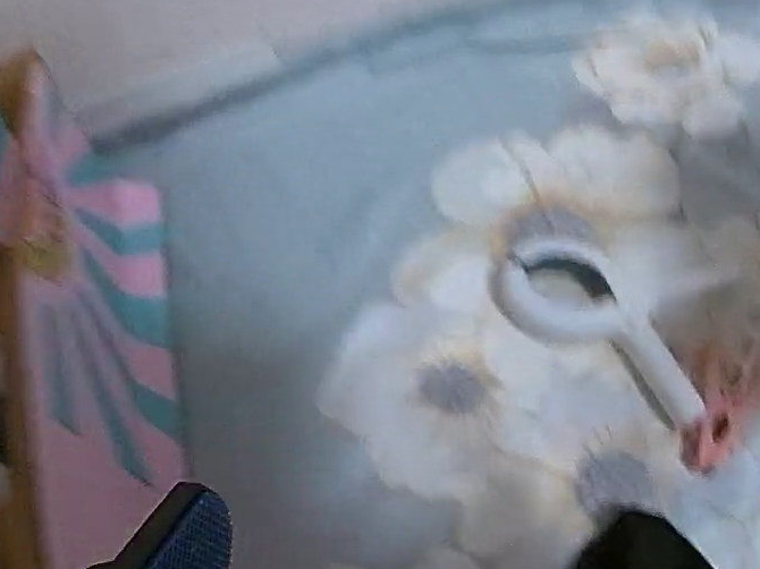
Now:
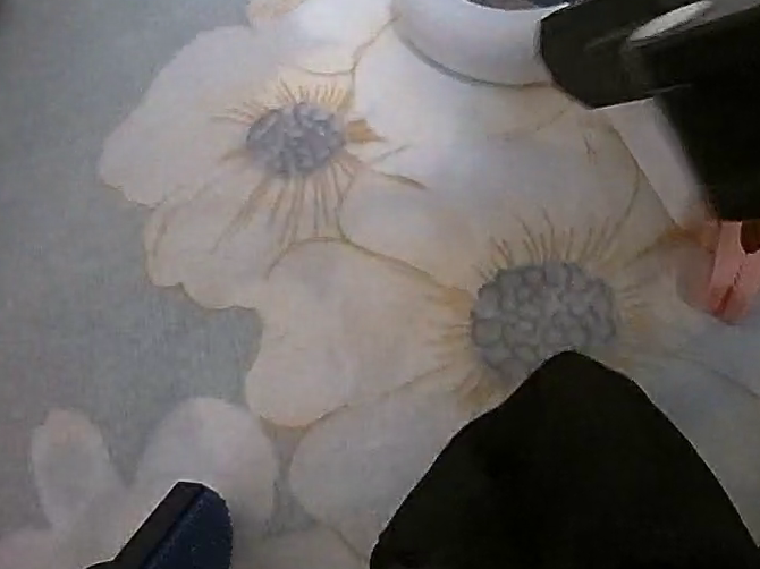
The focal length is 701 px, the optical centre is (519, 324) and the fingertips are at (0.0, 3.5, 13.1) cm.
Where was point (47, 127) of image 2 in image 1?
[260, 374]
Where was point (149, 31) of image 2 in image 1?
[319, 300]
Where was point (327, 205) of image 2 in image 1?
[483, 429]
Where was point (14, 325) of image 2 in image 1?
[289, 515]
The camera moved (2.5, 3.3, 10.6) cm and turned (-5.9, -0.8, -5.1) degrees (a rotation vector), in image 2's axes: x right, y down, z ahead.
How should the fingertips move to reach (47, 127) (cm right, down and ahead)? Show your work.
Match in image 1: (260, 374)
Lens distortion: too large to triangulate
Depth by eye ~ 13.6 cm
Right of the camera ~ -11.4 cm
Down from the camera ~ -4.8 cm
Offset = (right, down, depth) - fingertips = (-11.4, -4.8, 13.6) - (0.0, 3.5, 13.1) = (-11.4, -8.3, 0.5) cm
Between the fingers? no
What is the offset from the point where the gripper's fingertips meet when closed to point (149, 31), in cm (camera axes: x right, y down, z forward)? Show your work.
Match in image 1: (319, 300)
Lens distortion: too large to triangulate
Depth by eye ~ 14.8 cm
Right of the camera ~ -9.4 cm
Down from the camera ~ -7.4 cm
Offset = (right, down, depth) - fingertips = (-9.4, -7.4, 14.8) - (0.0, 3.5, 13.1) = (-9.4, -10.9, 1.7) cm
Between the fingers? no
